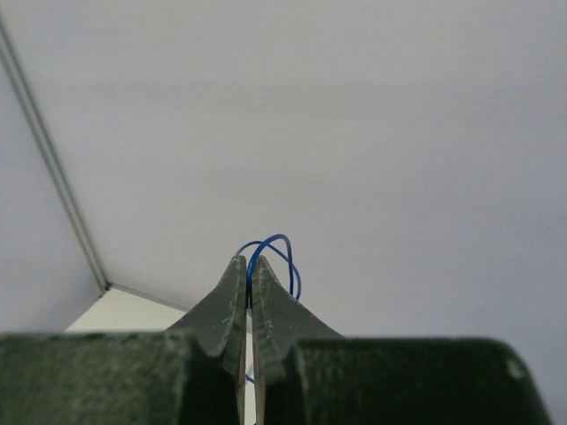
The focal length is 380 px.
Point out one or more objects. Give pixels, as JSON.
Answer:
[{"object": "thin blue cable", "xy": [274, 237]}]

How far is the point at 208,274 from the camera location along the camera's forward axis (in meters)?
0.863

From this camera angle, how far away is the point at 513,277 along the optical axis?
58.2cm

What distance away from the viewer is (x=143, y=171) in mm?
772

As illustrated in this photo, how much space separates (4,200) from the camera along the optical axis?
78.1cm

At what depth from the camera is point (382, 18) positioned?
473mm

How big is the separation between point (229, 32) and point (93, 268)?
0.784m

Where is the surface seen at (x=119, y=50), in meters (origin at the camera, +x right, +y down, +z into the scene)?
(-0.285, -0.281, 0.640)

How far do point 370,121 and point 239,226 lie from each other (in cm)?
32.7

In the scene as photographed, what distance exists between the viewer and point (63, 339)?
0.031m

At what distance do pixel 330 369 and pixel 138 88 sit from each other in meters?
0.726

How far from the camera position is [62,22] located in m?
0.656

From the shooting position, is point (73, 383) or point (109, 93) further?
point (109, 93)

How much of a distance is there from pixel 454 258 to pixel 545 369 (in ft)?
0.803

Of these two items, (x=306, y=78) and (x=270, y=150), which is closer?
(x=306, y=78)

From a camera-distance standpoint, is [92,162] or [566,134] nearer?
[566,134]

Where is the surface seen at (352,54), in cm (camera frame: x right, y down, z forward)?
(8.8, -20.6, 50.7)

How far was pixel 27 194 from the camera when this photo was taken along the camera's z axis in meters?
0.826
